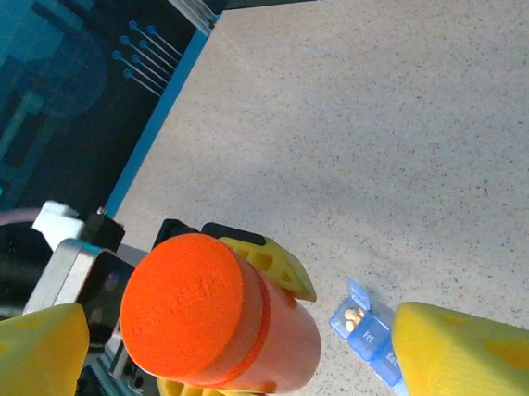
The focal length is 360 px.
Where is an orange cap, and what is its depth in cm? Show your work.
Pixel: (192, 303)
Edges: (179, 379), (209, 237)
Size in pixels = sqrt((209 - 179)**2 + (379 - 237)**2) = 145 px
Physical size ~ 4.6 cm
Distance = focal length * physical size / size in pixels = 360 * 4.6 / 145 = 11.4 cm
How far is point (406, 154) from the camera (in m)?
0.428
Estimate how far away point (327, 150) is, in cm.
50.0
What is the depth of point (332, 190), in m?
0.473
